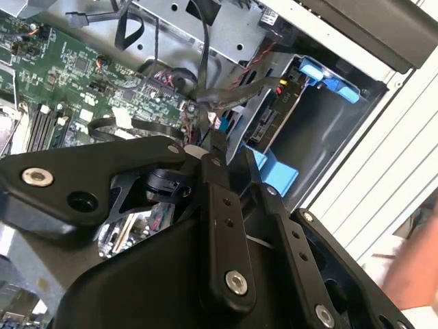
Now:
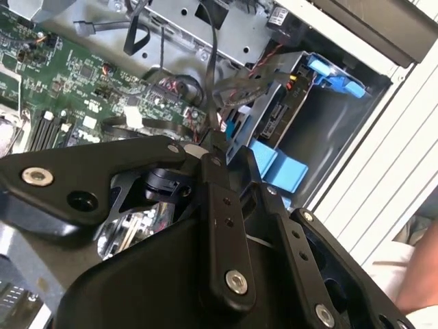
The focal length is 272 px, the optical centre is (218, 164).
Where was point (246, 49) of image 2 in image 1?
[239, 46]
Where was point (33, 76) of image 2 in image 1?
[29, 68]
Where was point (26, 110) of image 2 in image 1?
[23, 103]
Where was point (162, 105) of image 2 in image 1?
[158, 99]
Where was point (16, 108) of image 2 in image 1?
[12, 101]
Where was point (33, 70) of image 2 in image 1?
[28, 63]
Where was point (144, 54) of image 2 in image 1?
[140, 45]
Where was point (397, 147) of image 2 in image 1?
[402, 142]
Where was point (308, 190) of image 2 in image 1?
[300, 194]
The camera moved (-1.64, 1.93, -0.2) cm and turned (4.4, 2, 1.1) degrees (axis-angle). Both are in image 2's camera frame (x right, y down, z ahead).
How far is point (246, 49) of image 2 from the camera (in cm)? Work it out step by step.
Same point in image 1: (239, 46)
Lens distortion: small
Without the rotation = (239, 46) rotated by (-4.4, -2, -1.1) degrees = (227, 70)
Disparity in y = 70 − 49 = 21 px
Pixels from centre = 70 − 164 = -94 px
Depth = (focal length × move down − pixels from centre × move ahead) / disparity = (272 × 1.93 − (-94) × (-0.2)) / 21 = (524.96 − 18.8) / 21 = 506.16 / 21 = 24.1 cm
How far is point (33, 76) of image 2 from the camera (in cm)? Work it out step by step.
Same point in image 1: (29, 68)
Lens distortion: small
Without the rotation = (29, 68) rotated by (-4.4, -2, -1.1) degrees = (18, 93)
Disparity in y = 93 − 76 = 17 px
Pixels from centre = 93 − 164 = -71 px
Depth = (focal length × move down − pixels from centre × move ahead) / disparity = (272 × 1.93 − (-71) × (-0.2)) / 17 = (524.96 − 14.2) / 17 = 510.76 / 17 = 30.0 cm
